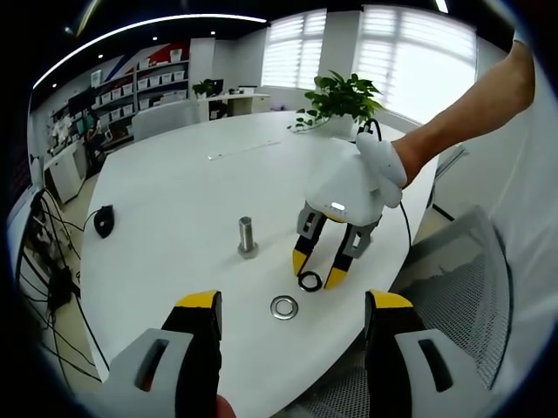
If you measured from the camera, would pixel <293, 220> or pixel <401, 119> be closer?
=> pixel <293, 220>
If you measured from the camera, would pixel <345, 176> or pixel <273, 340> be closer?
=> pixel <345, 176>
If you measured from the camera, would pixel <319, 253> or pixel <446, 210> be closer?
=> pixel <319, 253>
Please compute the straight-line distance between pixel <401, 119> and pixel <319, 253>. Measure in inches.
=> 104.1
